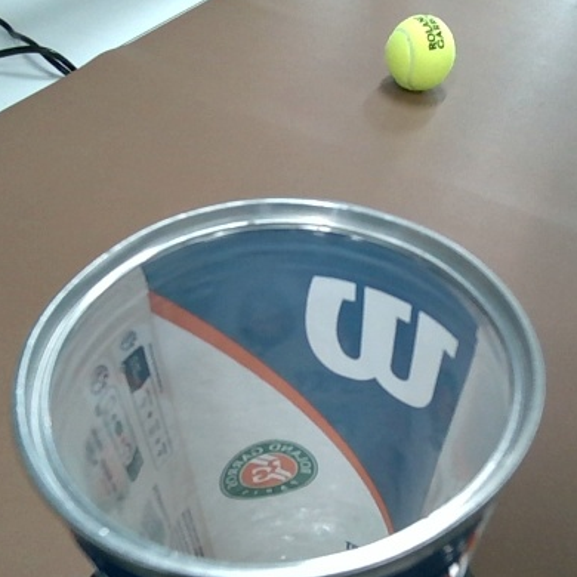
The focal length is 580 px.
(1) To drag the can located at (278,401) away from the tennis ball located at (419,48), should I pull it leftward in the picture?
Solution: yes
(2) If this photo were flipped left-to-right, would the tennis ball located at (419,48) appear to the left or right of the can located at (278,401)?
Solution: left
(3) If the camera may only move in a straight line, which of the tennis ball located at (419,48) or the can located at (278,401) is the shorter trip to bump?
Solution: the can
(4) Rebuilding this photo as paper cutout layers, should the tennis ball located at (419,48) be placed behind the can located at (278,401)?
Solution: yes
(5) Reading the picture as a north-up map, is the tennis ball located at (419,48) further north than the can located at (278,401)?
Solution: yes
